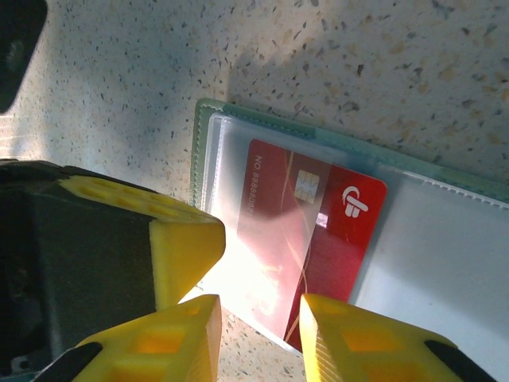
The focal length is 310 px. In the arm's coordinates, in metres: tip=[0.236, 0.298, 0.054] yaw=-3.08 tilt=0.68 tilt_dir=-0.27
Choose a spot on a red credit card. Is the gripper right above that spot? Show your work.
Red credit card: pixel (310, 211)
Going straight down, the gripper lands at: (316, 264)
Gap right in the picture ≈ -0.003 m
Gap up in the picture ≈ 0.020 m
Picture right, in the arm's axes = (cos(yaw), sin(yaw)) = (cos(-3.08), sin(-3.08)) = (-0.998, -0.062)
Picture up, in the arm's axes = (-sin(yaw), cos(yaw)) = (0.062, -0.998)
Move = gap right × picture right + gap up × picture up = -0.003 × (-0.998, -0.062) + 0.020 × (0.062, -0.998) = (0.004, -0.020) m
New position = tip + move = (0.236, 0.298) + (0.004, -0.020) = (0.240, 0.278) m
Length of the move = √(0.004² + (-0.020)²) = 0.02040 m
Lined up (within 0.02 m)? 0.02040 ≥ 0.02, so no
